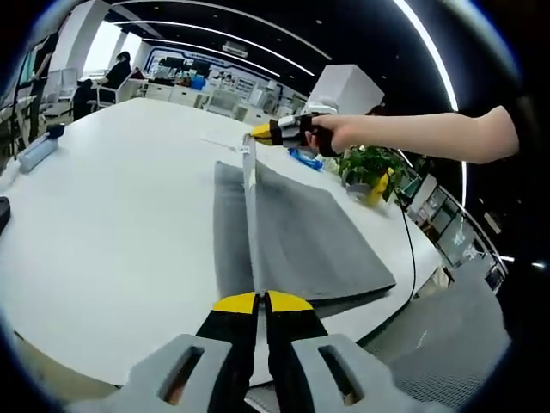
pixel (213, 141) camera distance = 52.7 centimeters.
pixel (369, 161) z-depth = 73.4 centimeters.
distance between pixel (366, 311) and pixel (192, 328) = 24.9 centimeters.
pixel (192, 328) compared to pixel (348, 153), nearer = Pixel (192, 328).
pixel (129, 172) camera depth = 23.8 centimeters.
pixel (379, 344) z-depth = 17.0 centimeters.
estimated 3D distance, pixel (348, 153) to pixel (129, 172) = 90.5 centimeters.
